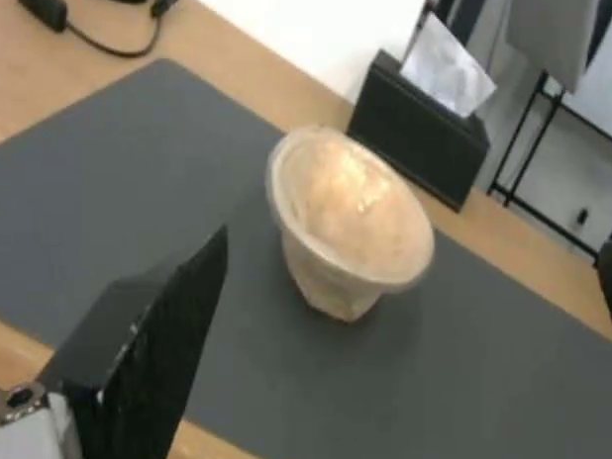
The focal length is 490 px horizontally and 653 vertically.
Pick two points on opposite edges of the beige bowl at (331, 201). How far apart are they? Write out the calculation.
Physical size ≈ 15.9 cm
Edges: (290, 134), (388, 292)
Size in pixels = √((388 - 290)² + (292 - 134)²) = 186 px
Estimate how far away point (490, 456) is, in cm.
39.7
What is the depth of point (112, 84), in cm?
48.9
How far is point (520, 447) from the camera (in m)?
0.42
